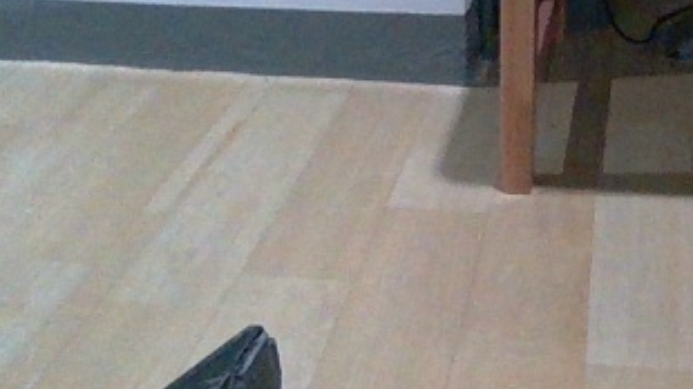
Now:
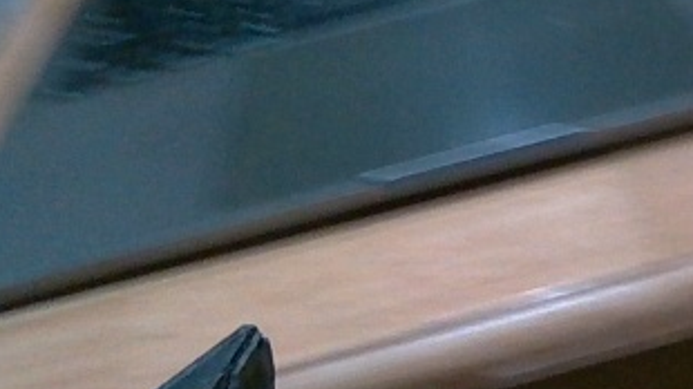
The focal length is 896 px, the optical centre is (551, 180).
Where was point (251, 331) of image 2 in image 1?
on the gripper
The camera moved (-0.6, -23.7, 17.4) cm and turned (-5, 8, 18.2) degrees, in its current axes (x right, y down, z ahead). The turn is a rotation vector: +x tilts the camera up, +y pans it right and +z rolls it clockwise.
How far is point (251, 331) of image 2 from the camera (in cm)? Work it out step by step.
Same point in image 1: it moves with the camera, so can't triangulate
Depth: about 9.6 cm
